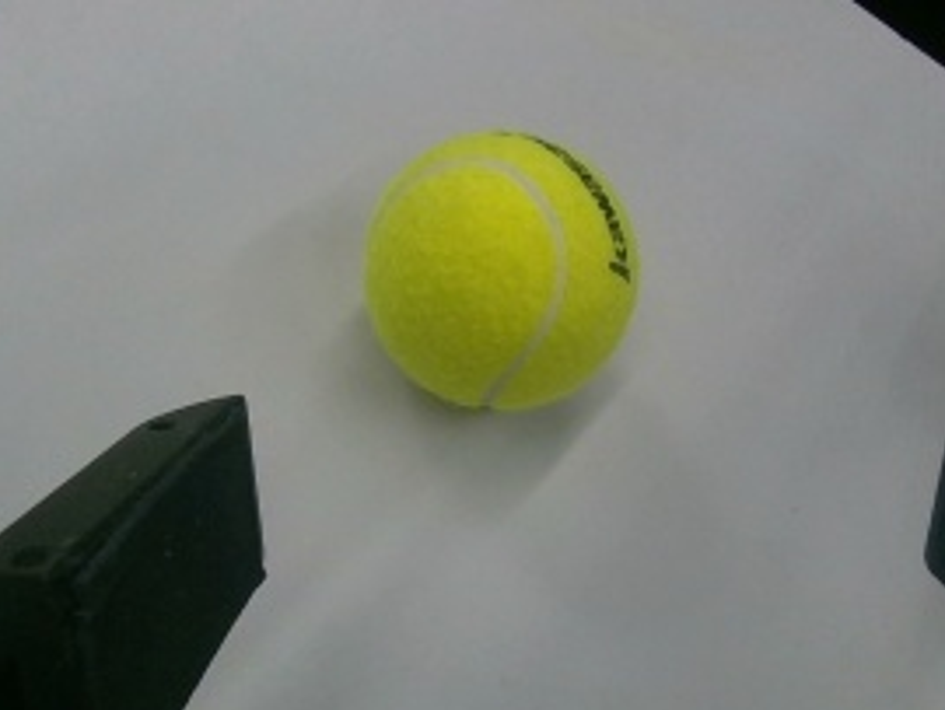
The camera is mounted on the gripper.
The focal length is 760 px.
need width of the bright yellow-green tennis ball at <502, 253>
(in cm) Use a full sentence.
The span of the bright yellow-green tennis ball at <502, 253> from edge to edge is 6.1 cm.

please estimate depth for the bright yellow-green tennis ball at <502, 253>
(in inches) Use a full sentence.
Measured from the camera, the bright yellow-green tennis ball at <502, 253> is 6.2 in away.

